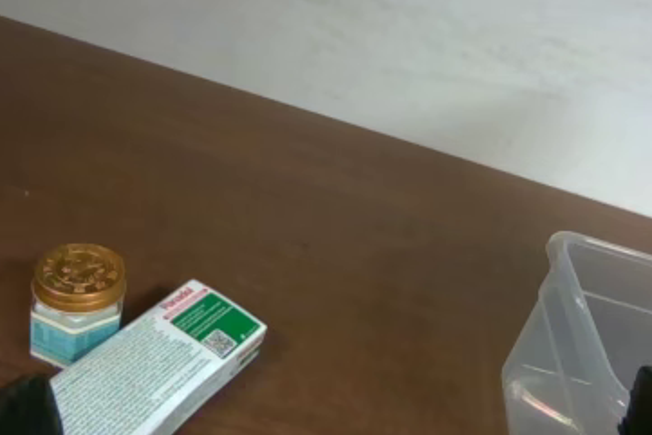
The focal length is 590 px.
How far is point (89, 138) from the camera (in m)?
0.465
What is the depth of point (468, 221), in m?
0.525
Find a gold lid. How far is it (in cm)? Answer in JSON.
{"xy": [80, 273], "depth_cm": 26.6}
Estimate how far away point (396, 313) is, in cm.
38.8
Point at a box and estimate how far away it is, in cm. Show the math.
Pixel: (132, 390)
Edges: (96, 350), (174, 430)
Size in pixels = sqrt((174 - 96)**2 + (430 - 350)**2) = 112 px
Real size ~ 5.0 cm
Depth = focal length * real size / size in pixels = 590 * 5.0 / 112 = 26.3 cm
